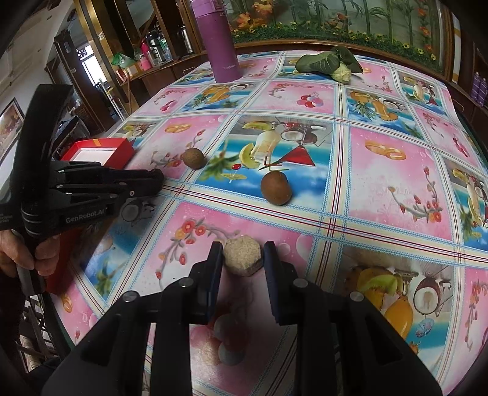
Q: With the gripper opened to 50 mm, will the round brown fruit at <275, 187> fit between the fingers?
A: yes
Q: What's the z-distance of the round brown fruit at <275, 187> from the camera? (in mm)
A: 137 mm
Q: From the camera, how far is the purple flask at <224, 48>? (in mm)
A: 297 mm
